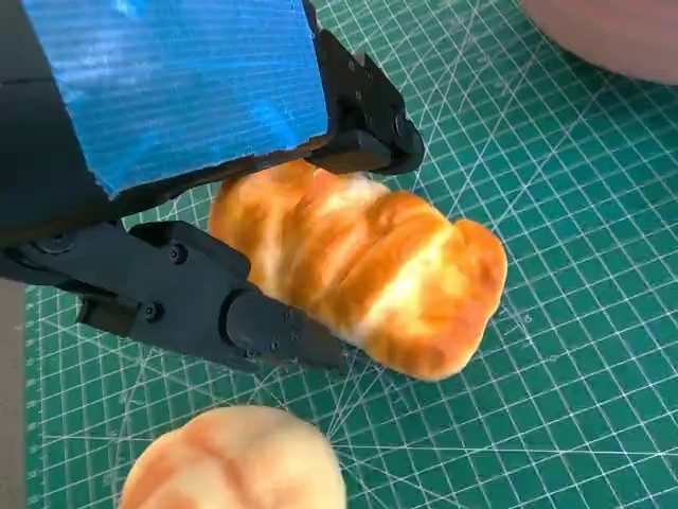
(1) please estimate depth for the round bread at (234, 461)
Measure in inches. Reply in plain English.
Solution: In camera coordinates, the round bread at (234, 461) has a depth of 4.6in.
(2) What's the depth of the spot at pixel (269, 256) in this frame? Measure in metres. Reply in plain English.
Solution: The camera sees the spot at pixel (269, 256) at a depth of 0.139m.
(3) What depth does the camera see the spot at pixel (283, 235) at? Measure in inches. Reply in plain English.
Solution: Relative to the camera, the spot at pixel (283, 235) sits at a depth of 5.5in.
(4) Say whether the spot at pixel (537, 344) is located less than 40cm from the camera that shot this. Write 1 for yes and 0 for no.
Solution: 1
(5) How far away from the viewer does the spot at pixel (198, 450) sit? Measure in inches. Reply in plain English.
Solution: The camera is separated from the spot at pixel (198, 450) by 4.8in.
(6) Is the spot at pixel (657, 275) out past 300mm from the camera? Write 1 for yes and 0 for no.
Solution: 0
